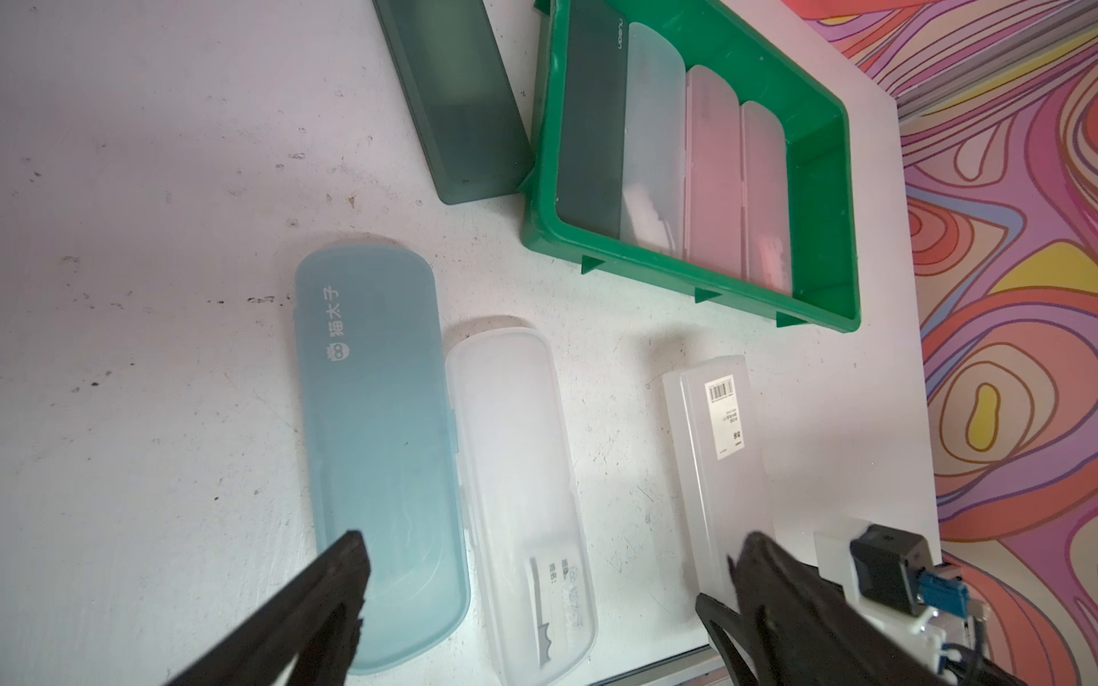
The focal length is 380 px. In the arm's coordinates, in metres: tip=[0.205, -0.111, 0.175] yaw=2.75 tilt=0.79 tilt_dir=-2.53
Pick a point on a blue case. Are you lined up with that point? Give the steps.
Blue case: at (380, 450)
Going straight down, the gripper lands at: (428, 469)
Gap right in the image ≈ -0.027 m
Gap up in the image ≈ 0.011 m
Image right, in the arm's axes = (cos(yaw), sin(yaw)) = (cos(2.75), sin(2.75)) = (-0.924, 0.382)
Image up, in the arm's axes = (-sin(yaw), cos(yaw)) = (-0.382, -0.924)
Move = gap right × image right + gap up × image up = -0.027 × (-0.924, 0.382) + 0.011 × (-0.382, -0.924) = (0.021, -0.020) m
Target = tip + move = (0.205, -0.111) + (0.021, -0.020) = (0.226, -0.131) m
Length of the move = √(0.021² + (-0.020)²) = 0.029 m
Lined up (within 0.02 m)? 0.029 ≥ 0.02, so no
